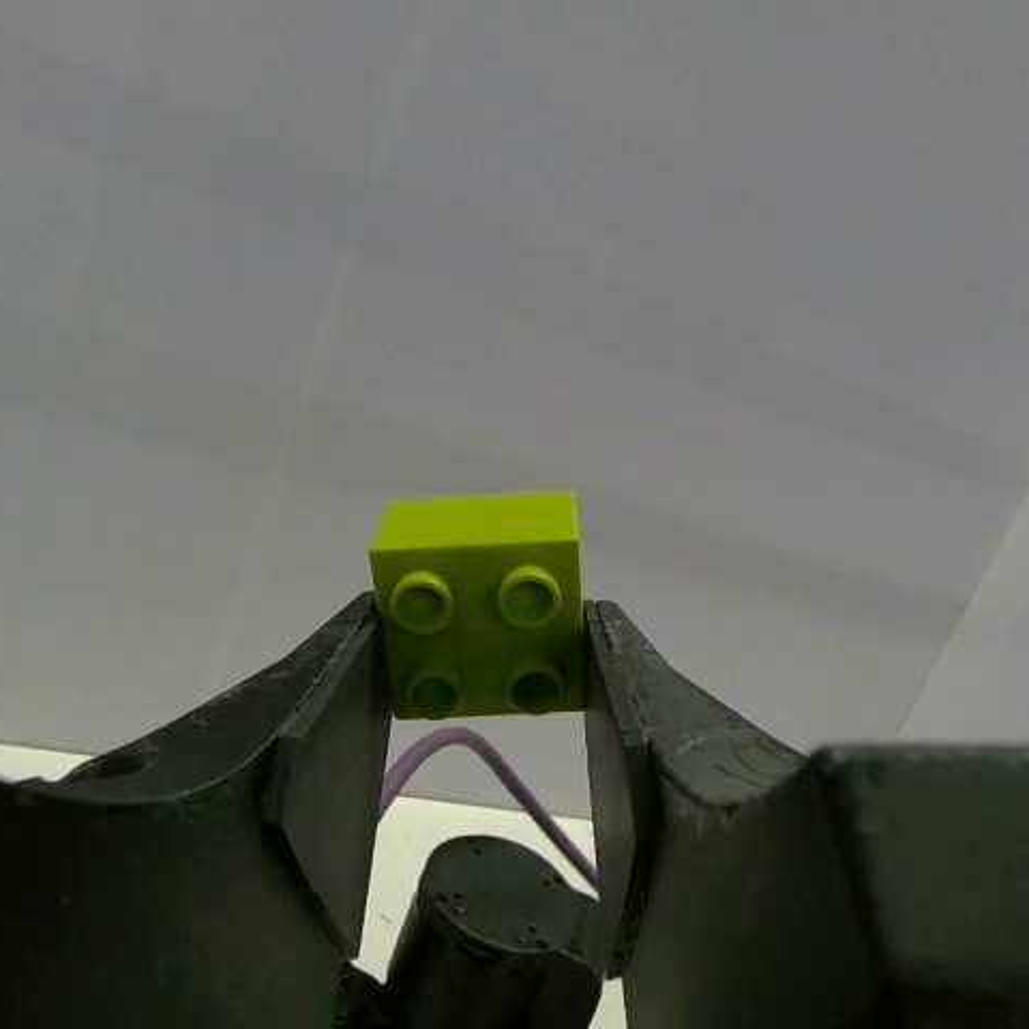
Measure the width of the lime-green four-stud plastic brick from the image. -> about 3.0 centimetres
